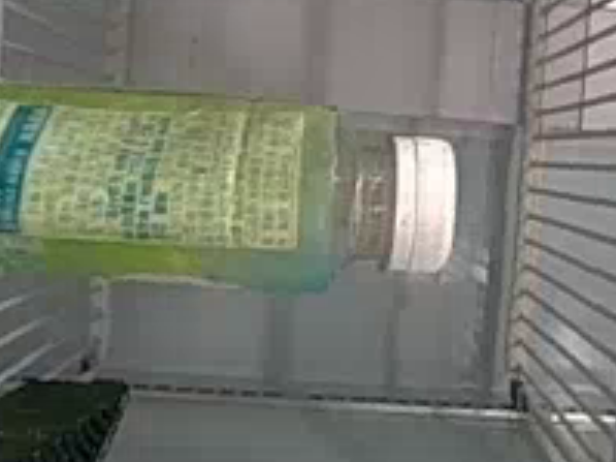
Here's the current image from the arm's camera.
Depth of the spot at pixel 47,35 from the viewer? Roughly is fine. 17 in
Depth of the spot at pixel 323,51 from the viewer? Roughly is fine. 18 in
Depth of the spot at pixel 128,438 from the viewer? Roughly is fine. 15 in
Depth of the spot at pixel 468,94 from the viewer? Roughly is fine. 17 in
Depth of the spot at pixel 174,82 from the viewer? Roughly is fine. 18 in
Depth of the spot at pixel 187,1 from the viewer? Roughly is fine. 18 in
